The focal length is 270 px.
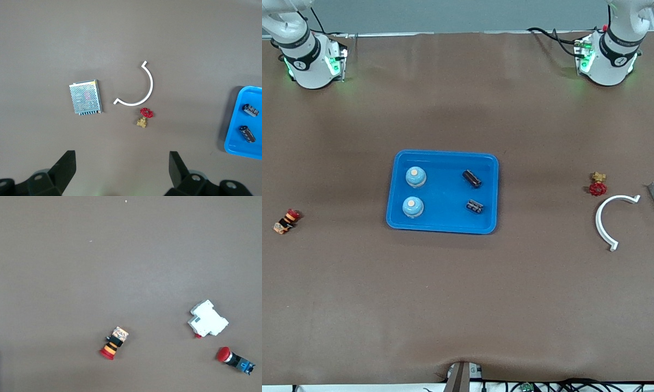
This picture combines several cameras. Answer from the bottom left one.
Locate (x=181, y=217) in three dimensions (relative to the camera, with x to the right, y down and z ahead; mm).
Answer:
(120, -182, 658)

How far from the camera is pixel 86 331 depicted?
2.097 ft

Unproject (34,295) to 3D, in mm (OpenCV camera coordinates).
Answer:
(-240, 3, 642)

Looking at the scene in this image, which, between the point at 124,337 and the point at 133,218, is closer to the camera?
the point at 124,337

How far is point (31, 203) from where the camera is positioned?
65.3 cm

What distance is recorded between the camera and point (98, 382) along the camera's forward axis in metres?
0.634

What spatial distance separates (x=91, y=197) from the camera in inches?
25.84

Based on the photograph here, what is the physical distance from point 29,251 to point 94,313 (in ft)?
0.733

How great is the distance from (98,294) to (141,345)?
0.162m

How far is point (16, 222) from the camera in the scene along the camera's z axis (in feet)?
2.132

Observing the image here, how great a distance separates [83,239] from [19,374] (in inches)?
14.66

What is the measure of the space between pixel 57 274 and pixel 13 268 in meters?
0.113

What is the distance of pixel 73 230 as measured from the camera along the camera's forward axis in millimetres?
651

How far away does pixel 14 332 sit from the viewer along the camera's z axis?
636 mm

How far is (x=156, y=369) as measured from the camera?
0.638m

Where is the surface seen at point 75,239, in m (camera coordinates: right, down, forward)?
(-0.136, -0.133, 0.650)

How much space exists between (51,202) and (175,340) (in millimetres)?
455

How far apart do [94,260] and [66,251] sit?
7.3cm

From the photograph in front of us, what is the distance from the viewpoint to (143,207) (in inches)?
25.88
